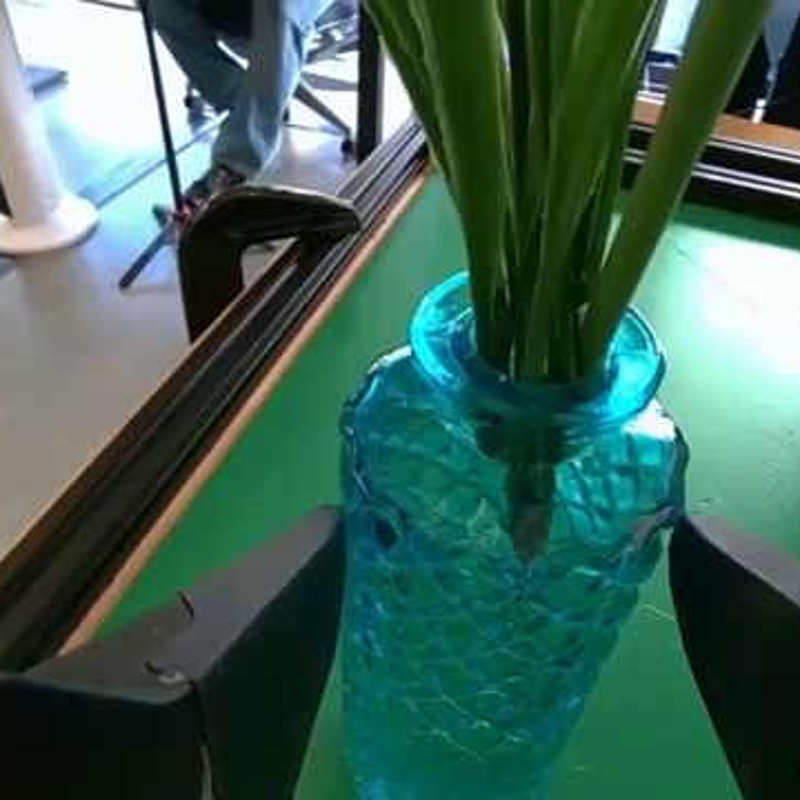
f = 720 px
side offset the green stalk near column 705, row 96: right by 1.5 centimeters
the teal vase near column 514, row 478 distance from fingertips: 1.6 centimeters
